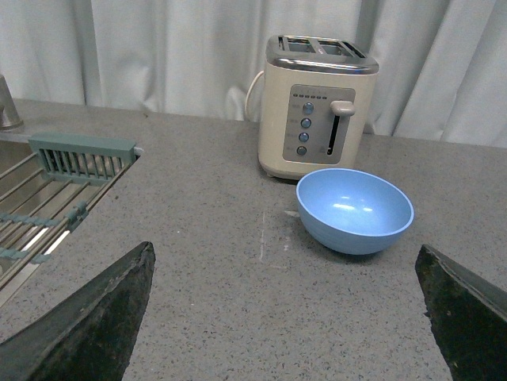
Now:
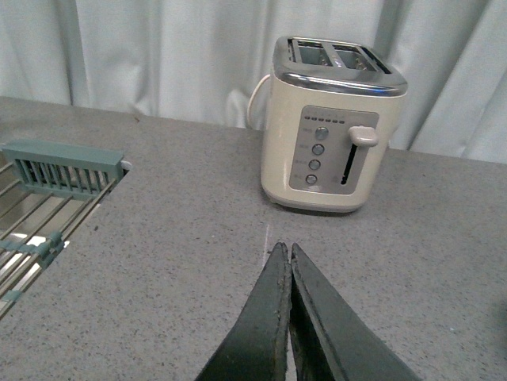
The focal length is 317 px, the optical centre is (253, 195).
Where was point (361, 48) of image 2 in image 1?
[343, 42]
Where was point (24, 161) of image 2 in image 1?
[47, 150]
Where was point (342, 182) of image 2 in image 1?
[328, 152]
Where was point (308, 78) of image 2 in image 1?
[295, 61]
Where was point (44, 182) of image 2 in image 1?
[64, 171]
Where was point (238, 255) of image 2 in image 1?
[240, 215]
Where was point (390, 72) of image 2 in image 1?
[364, 57]
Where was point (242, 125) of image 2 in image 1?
[241, 118]
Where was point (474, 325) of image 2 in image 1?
hidden
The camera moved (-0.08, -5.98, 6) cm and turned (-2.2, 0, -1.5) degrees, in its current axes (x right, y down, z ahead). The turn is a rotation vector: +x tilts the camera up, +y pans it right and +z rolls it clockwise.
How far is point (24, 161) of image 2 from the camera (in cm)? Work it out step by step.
In image 1: (47, 150)
Lens distortion: small
Without the rotation = (47, 150) rotated by (2.2, 0, 1.5) degrees = (47, 132)
Shift in y = 132 − 161 = -29 px
Pixels from centre = 132 − 195 = -63 px
Depth = (focal length × move down − pixels from centre × move ahead) ÷ shift = (317 × (-5.98) − (-63) × 6) ÷ (-29) = (-1895.66 − (-378)) ÷ (-29) = -1517.66 ÷ (-29) = 52.3 cm
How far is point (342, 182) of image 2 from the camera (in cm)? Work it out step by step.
In image 1: (328, 152)
Lens distortion: small
Without the rotation = (328, 152) rotated by (2.2, 0, 1.5) degrees = (330, 142)
Shift in y = 142 − 182 = -40 px
Pixels from centre = 142 − 195 = -53 px
Depth = (focal length × move down − pixels from centre × move ahead) ÷ shift = (317 × (-5.98) − (-53) × 6) ÷ (-40) = (-1895.66 − (-318)) ÷ (-40) = -1577.66 ÷ (-40) = 39.4 cm
